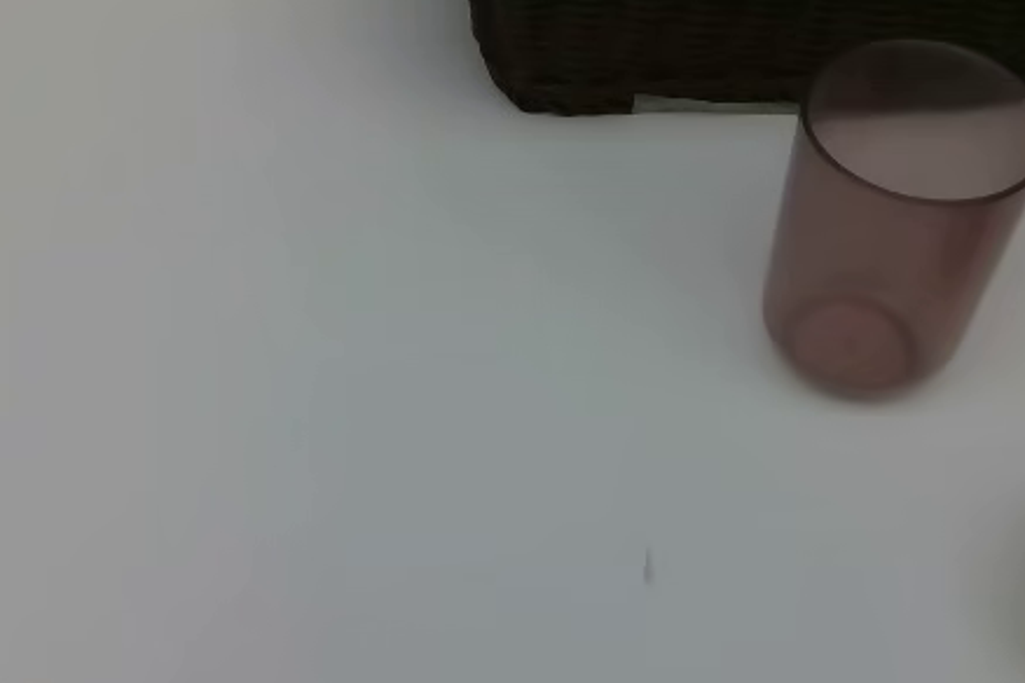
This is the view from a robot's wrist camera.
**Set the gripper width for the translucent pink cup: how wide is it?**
I'd estimate 2.5 inches.

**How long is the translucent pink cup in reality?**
It's about 4.3 inches long.

